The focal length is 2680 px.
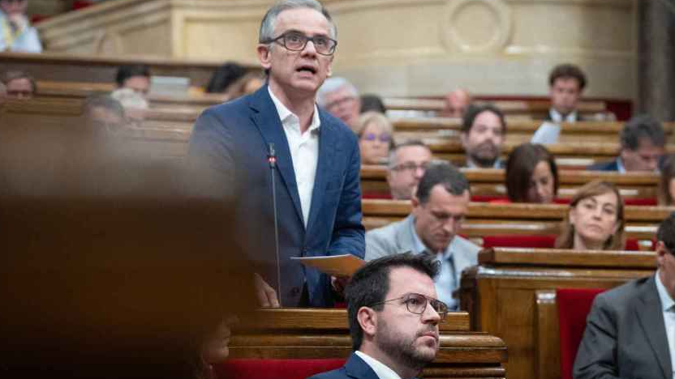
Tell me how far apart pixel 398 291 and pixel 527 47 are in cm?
1640

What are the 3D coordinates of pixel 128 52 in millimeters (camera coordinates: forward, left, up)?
(23757, 1850, 1218)

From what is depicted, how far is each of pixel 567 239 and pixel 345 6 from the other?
1273 centimetres

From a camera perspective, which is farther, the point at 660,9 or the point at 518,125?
the point at 660,9

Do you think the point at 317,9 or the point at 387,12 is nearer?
the point at 317,9

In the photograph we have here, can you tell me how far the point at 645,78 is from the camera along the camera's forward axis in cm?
2079

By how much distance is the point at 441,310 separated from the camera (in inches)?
221

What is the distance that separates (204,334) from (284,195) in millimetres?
5144

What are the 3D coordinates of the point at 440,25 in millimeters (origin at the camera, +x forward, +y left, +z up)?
(21980, -842, 1347)

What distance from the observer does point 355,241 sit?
655 centimetres

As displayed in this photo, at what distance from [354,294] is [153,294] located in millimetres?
4507

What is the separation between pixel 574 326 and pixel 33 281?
6888 mm

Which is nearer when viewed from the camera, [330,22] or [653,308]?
[330,22]

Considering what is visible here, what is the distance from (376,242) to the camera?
9.12m

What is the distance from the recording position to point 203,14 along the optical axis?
22922 millimetres

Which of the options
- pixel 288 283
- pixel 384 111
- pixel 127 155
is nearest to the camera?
pixel 127 155

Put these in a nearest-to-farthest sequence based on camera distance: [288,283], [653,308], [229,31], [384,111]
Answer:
[288,283], [653,308], [384,111], [229,31]

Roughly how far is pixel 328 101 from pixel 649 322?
585 centimetres

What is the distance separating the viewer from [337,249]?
6488 mm

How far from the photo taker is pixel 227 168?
180 centimetres

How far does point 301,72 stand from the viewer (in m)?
6.43

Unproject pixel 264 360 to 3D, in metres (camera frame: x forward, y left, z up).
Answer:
(5.49, 0.15, -0.35)

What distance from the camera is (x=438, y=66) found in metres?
21.8
